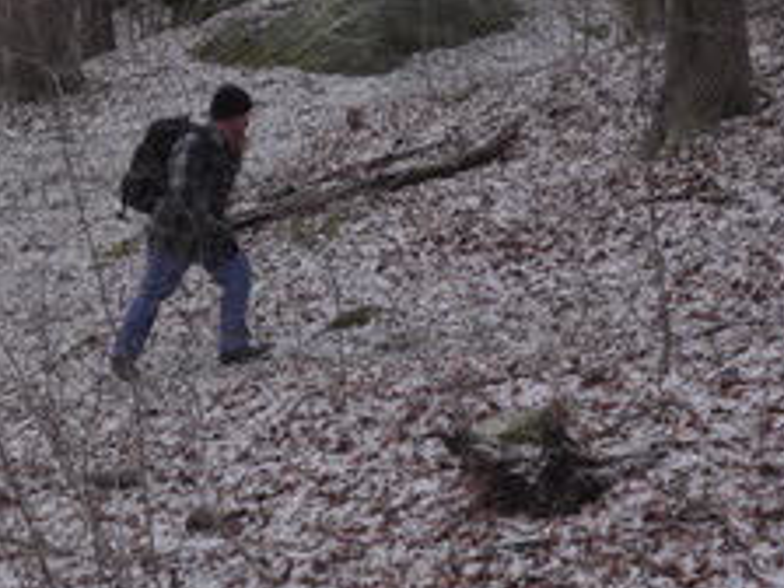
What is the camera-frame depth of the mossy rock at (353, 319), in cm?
853.1
